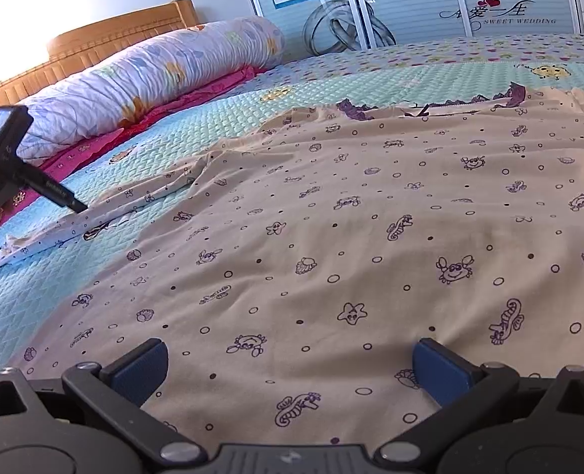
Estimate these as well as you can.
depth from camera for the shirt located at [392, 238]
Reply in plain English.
About 7.6 inches.
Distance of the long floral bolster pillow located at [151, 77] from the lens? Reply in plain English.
I'd estimate 39.6 inches.
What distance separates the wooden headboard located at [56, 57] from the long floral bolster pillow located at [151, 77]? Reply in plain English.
It's about 19.6 inches.
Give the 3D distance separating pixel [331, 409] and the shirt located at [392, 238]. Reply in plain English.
~4.1 inches
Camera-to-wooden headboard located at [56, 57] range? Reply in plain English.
Its depth is about 42.3 inches.
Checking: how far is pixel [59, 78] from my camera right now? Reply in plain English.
Depth: 43.3 inches.
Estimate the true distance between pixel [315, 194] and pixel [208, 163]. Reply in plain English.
About 6.4 inches, straight-line.
